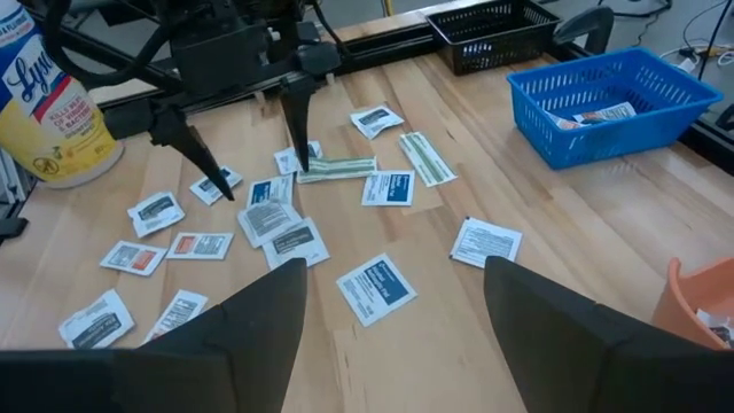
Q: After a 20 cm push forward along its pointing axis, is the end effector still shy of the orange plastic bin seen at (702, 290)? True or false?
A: false
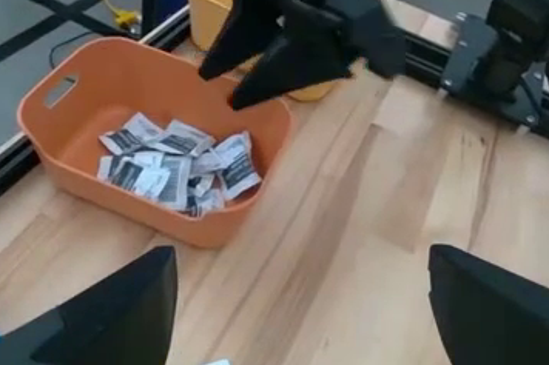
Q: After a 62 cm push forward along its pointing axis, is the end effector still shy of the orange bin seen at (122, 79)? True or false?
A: false
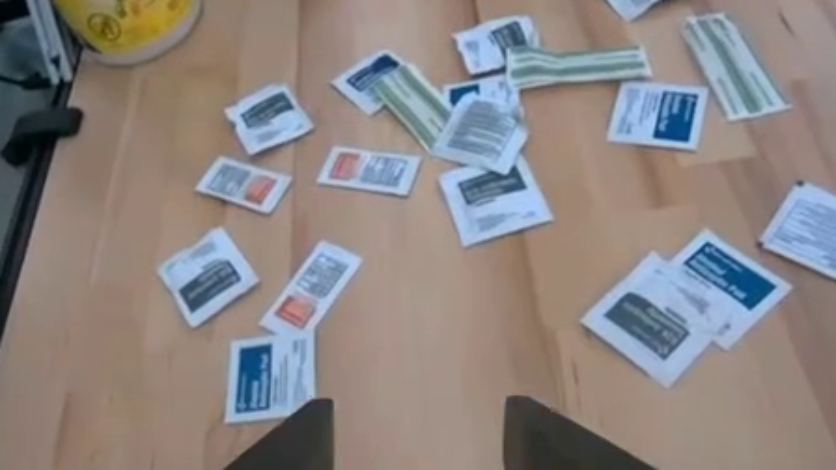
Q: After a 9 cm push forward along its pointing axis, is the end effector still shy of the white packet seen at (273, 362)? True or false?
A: true
